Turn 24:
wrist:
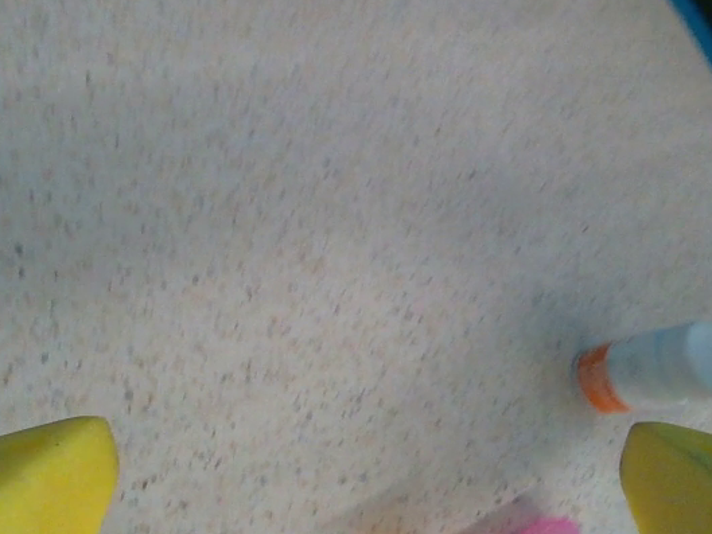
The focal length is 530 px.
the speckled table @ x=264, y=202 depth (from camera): 11.7 in
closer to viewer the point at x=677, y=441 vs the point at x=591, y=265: The point at x=677, y=441
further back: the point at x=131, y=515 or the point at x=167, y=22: The point at x=167, y=22
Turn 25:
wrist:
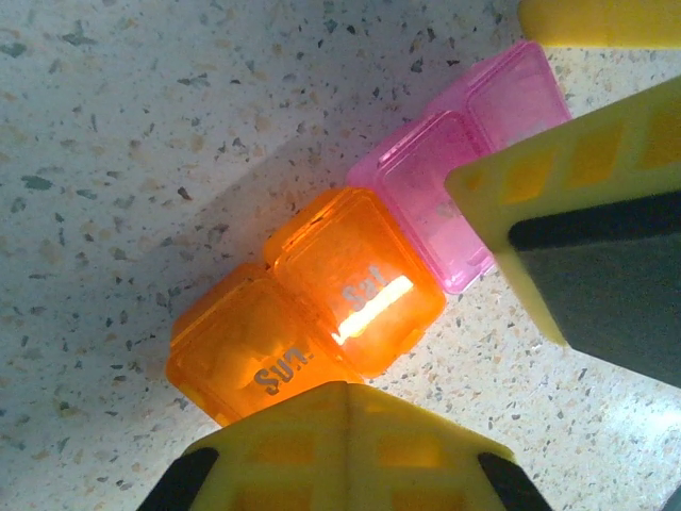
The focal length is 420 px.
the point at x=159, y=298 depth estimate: 3.9 in
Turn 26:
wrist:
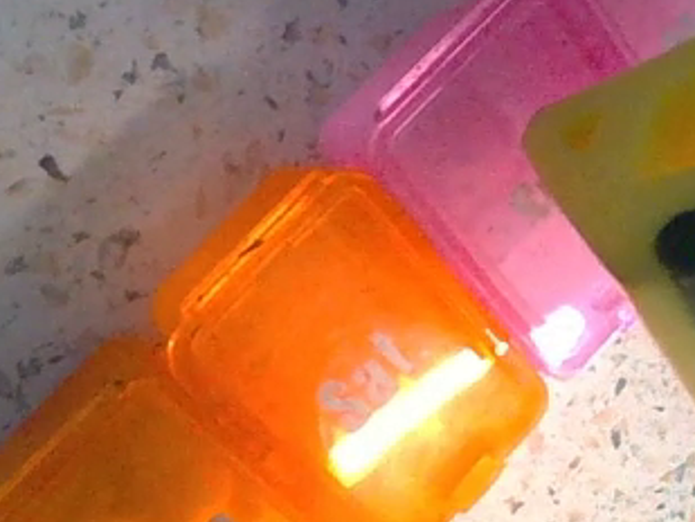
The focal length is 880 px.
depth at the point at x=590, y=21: 3.9 in
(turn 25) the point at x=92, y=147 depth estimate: 3.5 in
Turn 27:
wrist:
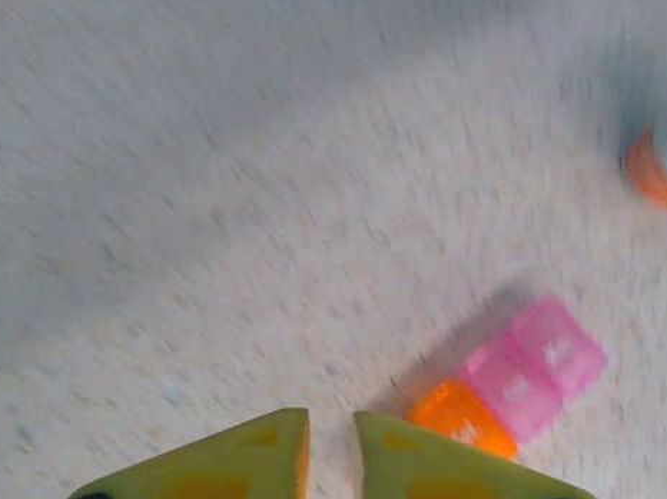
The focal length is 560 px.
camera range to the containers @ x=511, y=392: 9.4 in
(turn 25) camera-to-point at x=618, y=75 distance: 5.6 in
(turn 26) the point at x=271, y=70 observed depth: 4.2 in
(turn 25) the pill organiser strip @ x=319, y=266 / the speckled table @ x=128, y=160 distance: 2.0 in
